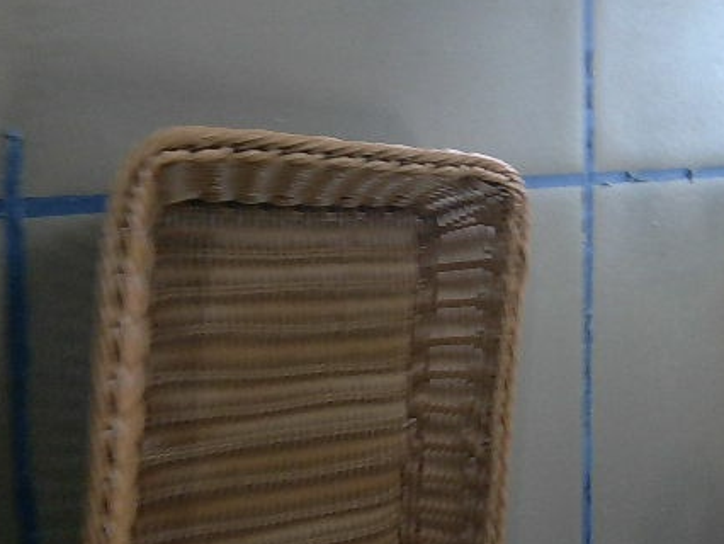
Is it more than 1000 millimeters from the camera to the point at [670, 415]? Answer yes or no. No.
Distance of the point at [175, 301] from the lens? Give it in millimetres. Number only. 428
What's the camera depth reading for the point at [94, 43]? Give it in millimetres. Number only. 412
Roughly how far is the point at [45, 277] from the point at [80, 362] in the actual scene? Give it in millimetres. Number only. 47
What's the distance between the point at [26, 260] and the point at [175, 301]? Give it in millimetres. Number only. 77
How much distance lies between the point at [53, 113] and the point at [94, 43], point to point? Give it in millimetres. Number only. 43
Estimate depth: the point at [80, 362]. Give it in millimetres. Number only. 409
